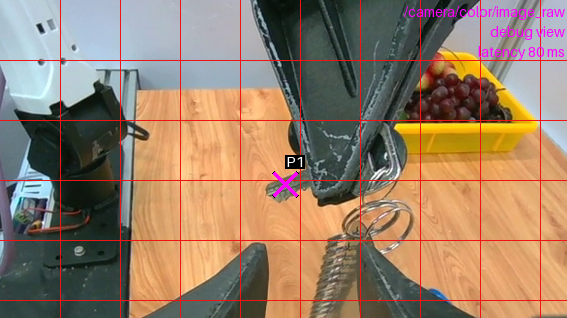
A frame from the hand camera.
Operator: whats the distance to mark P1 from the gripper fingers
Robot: 0.03 m
